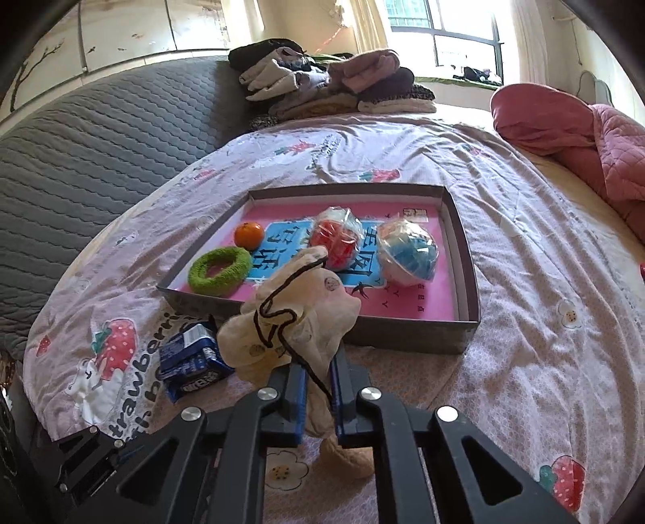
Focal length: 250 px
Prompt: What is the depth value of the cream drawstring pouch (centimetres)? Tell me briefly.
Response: The cream drawstring pouch sits about 10.8 cm away.

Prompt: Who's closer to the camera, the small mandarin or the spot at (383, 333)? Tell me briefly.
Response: It looks like the spot at (383, 333) is nearer.

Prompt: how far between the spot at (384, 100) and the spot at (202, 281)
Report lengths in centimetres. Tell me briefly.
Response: roughly 116.2 cm

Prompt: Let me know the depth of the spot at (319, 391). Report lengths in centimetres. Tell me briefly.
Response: Close to 10.4 cm.

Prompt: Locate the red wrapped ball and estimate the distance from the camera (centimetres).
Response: (336, 238), 20.9 cm

